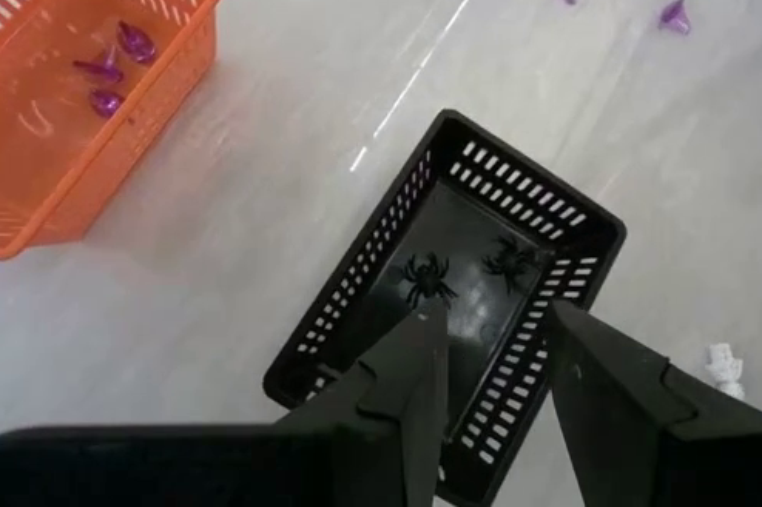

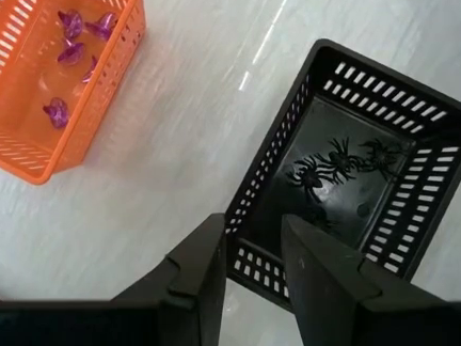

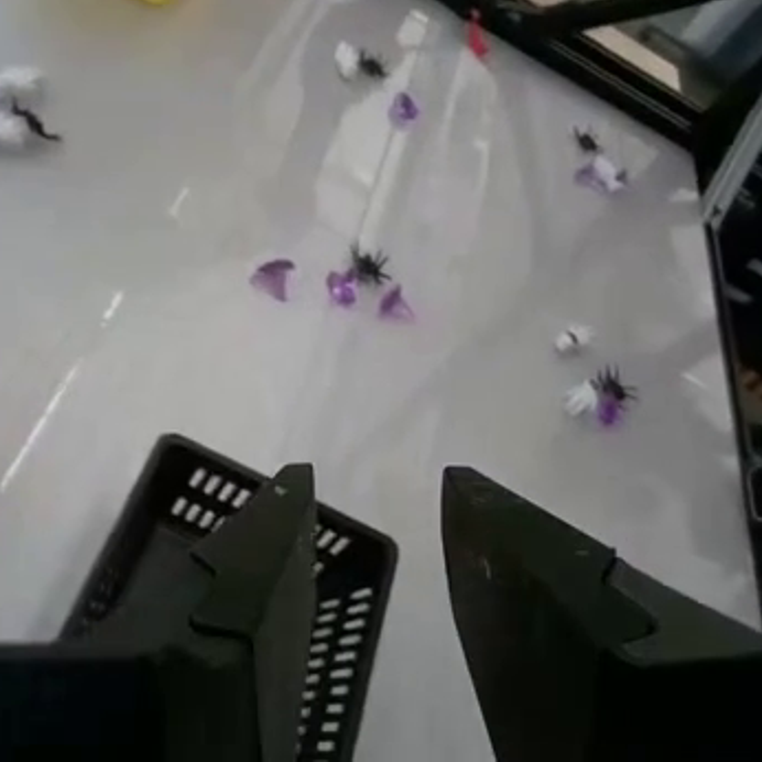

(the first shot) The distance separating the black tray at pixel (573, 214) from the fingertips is 6.5 inches.
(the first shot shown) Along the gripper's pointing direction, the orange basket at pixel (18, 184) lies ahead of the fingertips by 5.6 inches.
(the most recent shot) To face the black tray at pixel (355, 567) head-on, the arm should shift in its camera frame down.
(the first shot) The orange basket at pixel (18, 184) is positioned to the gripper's left.
